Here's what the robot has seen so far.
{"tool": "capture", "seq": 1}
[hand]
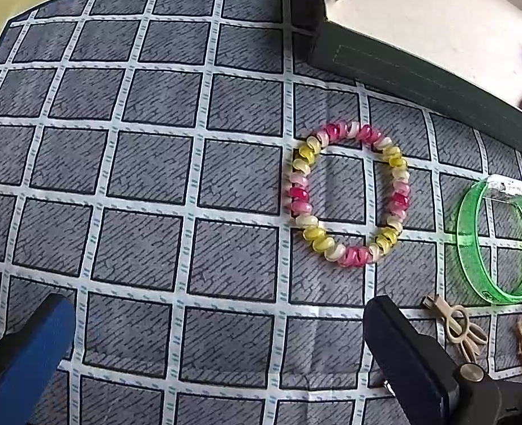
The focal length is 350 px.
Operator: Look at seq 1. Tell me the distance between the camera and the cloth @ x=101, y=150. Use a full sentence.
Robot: The camera sees the cloth @ x=101, y=150 at a depth of 15.5 centimeters.
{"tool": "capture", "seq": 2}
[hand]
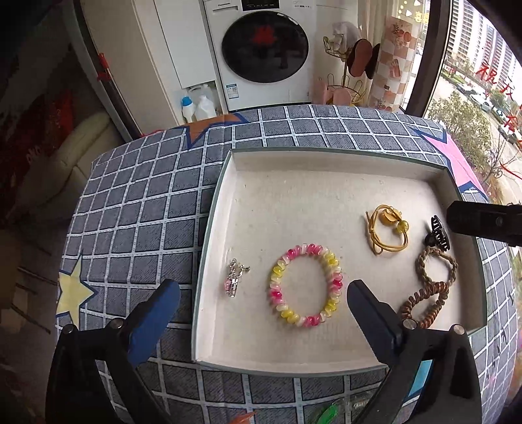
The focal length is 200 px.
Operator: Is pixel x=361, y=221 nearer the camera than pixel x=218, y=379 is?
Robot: Nope
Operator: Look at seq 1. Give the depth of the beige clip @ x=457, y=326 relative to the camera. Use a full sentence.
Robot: Relative to the camera, the beige clip @ x=457, y=326 sits at a depth of 15.5 centimeters.
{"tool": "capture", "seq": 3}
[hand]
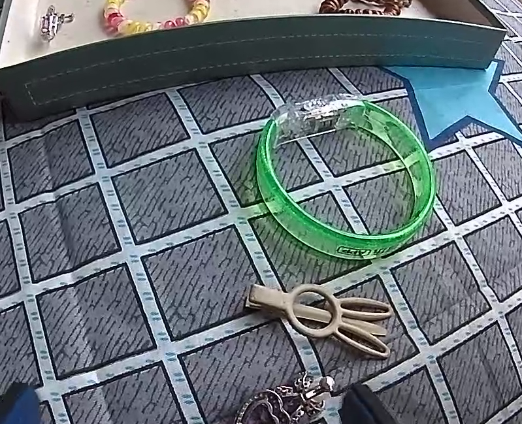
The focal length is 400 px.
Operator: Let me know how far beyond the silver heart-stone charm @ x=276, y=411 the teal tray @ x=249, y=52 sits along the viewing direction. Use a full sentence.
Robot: From the viewpoint, the teal tray @ x=249, y=52 is farther than the silver heart-stone charm @ x=276, y=411 by approximately 6.3 centimeters.
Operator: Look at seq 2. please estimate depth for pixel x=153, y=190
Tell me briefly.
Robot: The distance between the lens and pixel x=153, y=190 is 24.5 centimeters.
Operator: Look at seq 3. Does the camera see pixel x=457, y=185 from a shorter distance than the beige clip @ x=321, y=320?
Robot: Nope
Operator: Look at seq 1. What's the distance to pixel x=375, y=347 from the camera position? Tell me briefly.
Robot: Measured from the camera, pixel x=375, y=347 is 10.0 centimeters away.
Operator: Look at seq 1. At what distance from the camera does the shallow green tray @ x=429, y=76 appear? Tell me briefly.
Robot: The depth of the shallow green tray @ x=429, y=76 is 16.4 centimeters.
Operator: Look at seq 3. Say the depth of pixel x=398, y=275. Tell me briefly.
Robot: The camera's distance to pixel x=398, y=275 comes out to 15.1 centimeters.
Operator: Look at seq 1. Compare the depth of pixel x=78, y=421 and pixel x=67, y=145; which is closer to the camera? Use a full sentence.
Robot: Of pixel x=67, y=145 and pixel x=78, y=421, the one nearer the lens is pixel x=78, y=421.
